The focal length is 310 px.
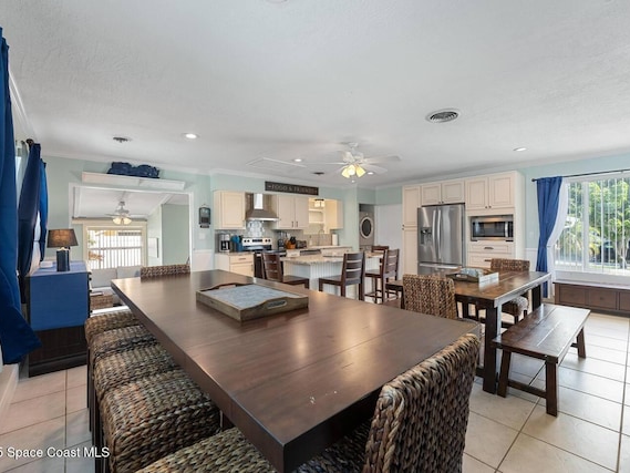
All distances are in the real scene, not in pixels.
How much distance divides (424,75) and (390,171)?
3.42 meters

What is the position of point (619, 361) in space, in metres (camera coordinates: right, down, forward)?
(2.78, 1.14, 2.78)

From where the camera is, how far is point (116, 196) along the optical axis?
22.5ft

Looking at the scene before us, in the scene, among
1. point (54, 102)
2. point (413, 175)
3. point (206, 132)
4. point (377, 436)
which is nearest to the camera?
point (377, 436)

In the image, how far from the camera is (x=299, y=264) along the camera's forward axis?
391 cm

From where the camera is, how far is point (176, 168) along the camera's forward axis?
5.18 meters

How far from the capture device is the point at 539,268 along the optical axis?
16.1ft

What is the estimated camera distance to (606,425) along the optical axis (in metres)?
1.90

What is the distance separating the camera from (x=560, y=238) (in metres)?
4.92

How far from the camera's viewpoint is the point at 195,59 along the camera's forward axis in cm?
200

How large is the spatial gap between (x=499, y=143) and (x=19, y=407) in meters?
5.37

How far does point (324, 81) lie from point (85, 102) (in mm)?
2070

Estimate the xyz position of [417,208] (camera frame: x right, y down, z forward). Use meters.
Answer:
(2.02, -0.54, 6.00)

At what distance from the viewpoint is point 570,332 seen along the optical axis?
2.31 m

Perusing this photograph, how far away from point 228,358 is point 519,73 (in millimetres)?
2646

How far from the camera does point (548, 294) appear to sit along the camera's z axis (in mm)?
4773

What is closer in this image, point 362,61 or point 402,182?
point 362,61

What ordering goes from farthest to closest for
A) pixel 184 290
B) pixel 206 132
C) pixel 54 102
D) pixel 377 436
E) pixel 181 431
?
1. pixel 206 132
2. pixel 54 102
3. pixel 184 290
4. pixel 181 431
5. pixel 377 436

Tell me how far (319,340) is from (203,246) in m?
5.00

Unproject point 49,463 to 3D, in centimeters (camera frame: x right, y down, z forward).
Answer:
(-146, 125, 169)

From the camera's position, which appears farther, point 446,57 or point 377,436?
point 446,57

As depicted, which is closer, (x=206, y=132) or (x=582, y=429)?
(x=582, y=429)

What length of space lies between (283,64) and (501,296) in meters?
2.26
